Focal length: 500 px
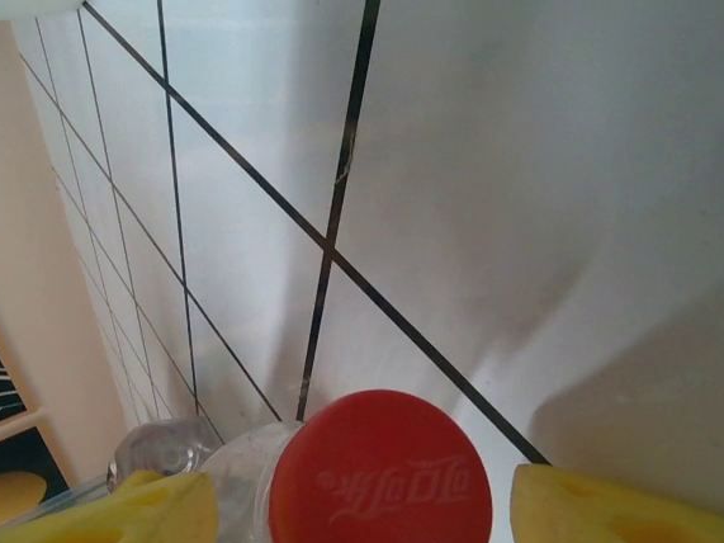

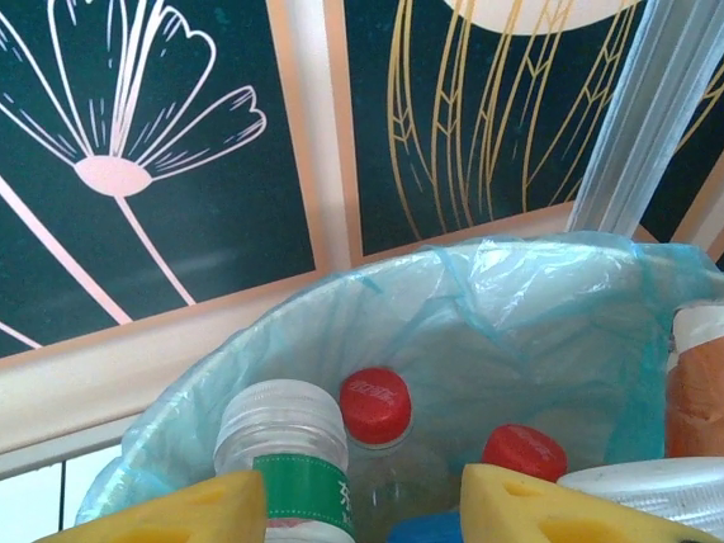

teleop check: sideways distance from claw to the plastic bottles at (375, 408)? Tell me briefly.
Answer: Roughly 0.9 cm right for the plastic bottles at (375, 408).
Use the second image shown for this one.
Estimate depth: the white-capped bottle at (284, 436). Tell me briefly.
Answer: 16.1 cm, roughly.
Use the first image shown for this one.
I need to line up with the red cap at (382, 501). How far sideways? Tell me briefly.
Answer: 0.3 cm right, more or less.
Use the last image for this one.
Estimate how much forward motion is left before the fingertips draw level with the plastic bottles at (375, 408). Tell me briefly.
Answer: Roughly 10.2 cm ahead of the tips.
